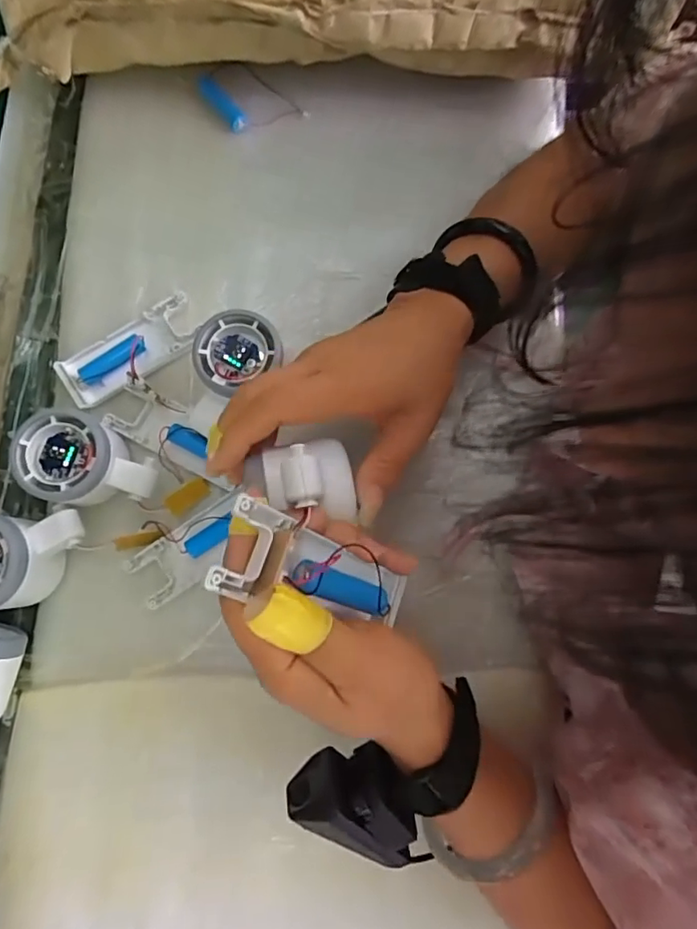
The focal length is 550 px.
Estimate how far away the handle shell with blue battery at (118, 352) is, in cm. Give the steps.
Opposite edges: (59, 379), (187, 304)
Actual span ≈ 10.7 cm
Span in the image = √((187 - 59)² + (379 - 304)²) = 148 px
Depth = focal length × actual span / span in the image = 550 × 10.7 / 148 = 39.8 cm
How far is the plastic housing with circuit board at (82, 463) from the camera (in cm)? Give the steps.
Opposite edges: (8, 463), (156, 470)
Actual span ≈ 9.8 cm
Span in the image = √((156 - 8)² + (470 - 463)²) = 148 px
Depth = focal length × actual span / span in the image = 550 × 9.8 / 148 = 36.4 cm
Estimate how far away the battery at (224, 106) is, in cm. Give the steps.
Opposite edges: (197, 78), (244, 128)
Actual span ≈ 5.3 cm
Span in the image = √((244 - 197)² + (128 - 78)²) = 69 px
Depth = focal length × actual span / span in the image = 550 × 5.3 / 69 = 42.2 cm
